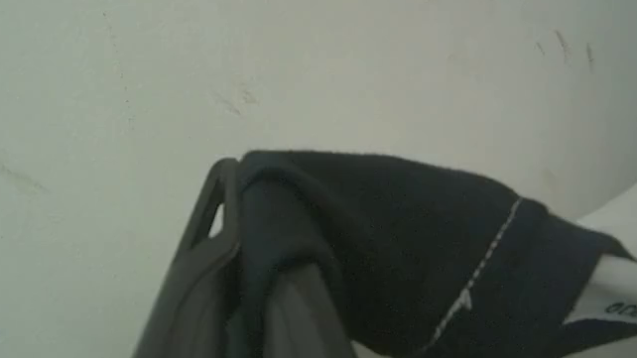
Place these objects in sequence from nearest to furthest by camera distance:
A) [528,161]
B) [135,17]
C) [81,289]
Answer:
[135,17] < [81,289] < [528,161]

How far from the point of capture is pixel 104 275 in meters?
0.217

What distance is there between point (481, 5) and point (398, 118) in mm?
65

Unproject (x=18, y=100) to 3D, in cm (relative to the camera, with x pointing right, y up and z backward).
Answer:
(-11.9, 3.0, -18.1)

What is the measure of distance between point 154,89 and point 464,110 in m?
0.145

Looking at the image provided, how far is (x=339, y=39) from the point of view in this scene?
0.213 m

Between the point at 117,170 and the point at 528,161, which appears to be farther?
the point at 528,161

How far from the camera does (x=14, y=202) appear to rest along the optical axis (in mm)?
195

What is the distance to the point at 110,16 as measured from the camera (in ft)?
0.593

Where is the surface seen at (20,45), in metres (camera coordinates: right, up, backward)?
(-0.116, 0.051, -0.175)

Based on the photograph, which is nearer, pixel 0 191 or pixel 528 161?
pixel 0 191

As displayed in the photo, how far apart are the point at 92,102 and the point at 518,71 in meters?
0.197

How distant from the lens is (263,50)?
0.204m

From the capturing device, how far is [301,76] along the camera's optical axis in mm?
213

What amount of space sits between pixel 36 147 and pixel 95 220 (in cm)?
4.0

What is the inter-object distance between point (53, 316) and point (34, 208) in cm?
5.2

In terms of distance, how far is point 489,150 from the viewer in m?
0.255

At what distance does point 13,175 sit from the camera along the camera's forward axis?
191 mm

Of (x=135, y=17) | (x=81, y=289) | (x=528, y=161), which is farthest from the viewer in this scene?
(x=528, y=161)

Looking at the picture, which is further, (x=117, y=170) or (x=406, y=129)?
(x=406, y=129)

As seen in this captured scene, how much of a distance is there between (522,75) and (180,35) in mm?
164

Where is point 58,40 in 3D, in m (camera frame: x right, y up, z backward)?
(-0.102, 0.053, -0.178)

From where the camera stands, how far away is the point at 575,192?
0.920 ft
